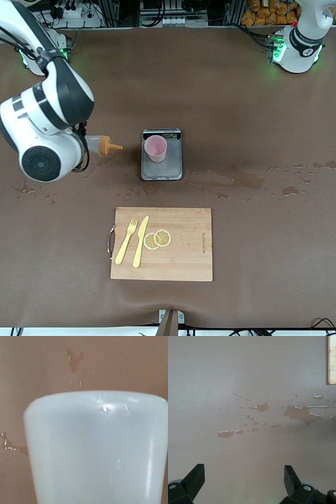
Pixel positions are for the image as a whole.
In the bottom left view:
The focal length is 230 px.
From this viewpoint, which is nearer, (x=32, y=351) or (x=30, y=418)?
(x=30, y=418)

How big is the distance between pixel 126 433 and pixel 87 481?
0.029 m

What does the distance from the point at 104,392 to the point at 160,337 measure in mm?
453

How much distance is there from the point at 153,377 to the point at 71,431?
16.33 inches

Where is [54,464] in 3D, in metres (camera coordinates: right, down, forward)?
(-0.013, 0.021, 0.113)

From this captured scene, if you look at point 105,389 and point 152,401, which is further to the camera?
point 105,389

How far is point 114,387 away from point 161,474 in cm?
34.7

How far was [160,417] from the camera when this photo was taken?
11.2cm

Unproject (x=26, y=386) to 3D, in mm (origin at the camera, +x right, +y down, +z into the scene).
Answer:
(-88, -53, 390)

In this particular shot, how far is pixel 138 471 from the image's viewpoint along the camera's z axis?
0.347ft

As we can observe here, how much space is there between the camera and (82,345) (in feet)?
1.413

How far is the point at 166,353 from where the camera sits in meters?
0.504

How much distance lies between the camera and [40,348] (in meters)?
0.403

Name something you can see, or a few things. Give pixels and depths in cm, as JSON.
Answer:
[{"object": "bottle", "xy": [99, 482], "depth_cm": 10.6}]

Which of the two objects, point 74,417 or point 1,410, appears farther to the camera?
point 1,410

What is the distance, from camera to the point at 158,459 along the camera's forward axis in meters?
0.110

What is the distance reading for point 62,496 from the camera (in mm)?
110

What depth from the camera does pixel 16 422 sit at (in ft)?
1.248
